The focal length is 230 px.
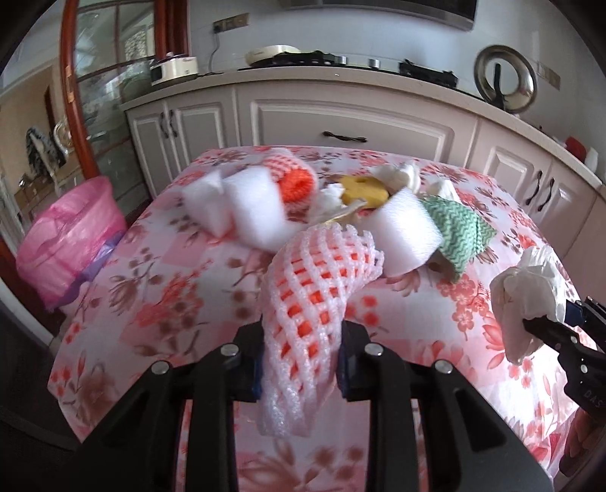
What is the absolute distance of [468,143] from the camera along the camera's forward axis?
471 millimetres

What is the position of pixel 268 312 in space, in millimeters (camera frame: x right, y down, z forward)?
(-13, 24, 85)

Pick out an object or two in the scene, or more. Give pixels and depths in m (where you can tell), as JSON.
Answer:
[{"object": "pink-lined bin", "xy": [70, 242]}, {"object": "pink foam net sleeve", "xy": [314, 288]}, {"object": "counter", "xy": [159, 288], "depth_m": 0.224}]

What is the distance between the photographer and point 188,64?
0.86m

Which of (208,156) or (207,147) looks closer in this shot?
(208,156)

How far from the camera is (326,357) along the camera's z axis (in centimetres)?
8.0

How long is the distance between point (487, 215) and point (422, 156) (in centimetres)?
30.5

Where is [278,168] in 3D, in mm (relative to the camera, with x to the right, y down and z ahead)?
(-31, -103, 286)

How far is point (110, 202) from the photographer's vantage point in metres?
0.26

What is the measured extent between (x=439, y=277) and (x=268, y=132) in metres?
0.68

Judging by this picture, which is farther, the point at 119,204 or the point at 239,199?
the point at 119,204

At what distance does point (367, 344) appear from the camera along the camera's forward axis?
8.3 cm

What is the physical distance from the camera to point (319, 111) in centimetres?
59.2

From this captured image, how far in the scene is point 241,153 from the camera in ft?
1.65

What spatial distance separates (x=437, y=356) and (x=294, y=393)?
166 millimetres

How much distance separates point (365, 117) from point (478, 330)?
58.7 centimetres

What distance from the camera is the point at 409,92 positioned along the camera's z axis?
453 millimetres

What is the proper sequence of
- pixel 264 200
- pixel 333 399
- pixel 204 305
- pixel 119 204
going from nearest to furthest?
1. pixel 333 399
2. pixel 204 305
3. pixel 264 200
4. pixel 119 204
